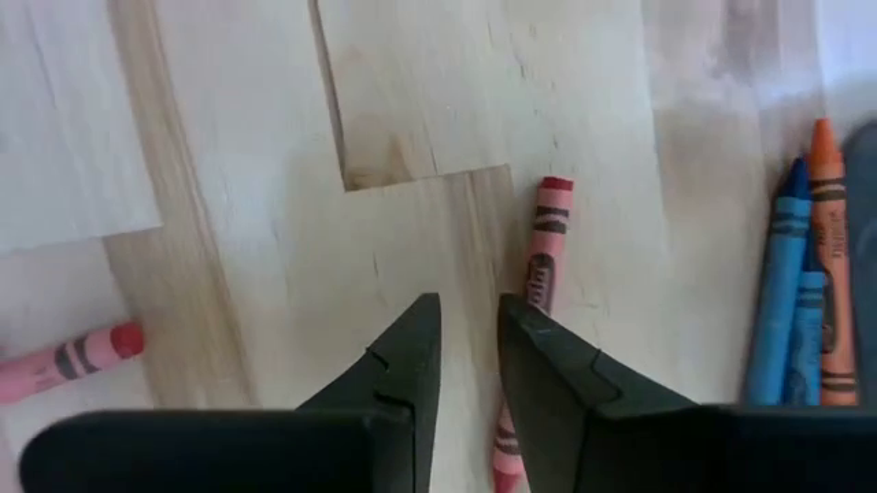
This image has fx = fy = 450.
Question: Starting from the red crayon seen at x=41, y=370, which way in the image do you go to reach the blue crayon seen at x=789, y=221: up or down? Return JSON.
Answer: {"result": "up"}

Question: With the blue crayon seen at x=789, y=221 as the goal, is the required motion of the red crayon seen at x=41, y=370 to the left or to the right in the image? Return JSON.
Answer: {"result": "right"}

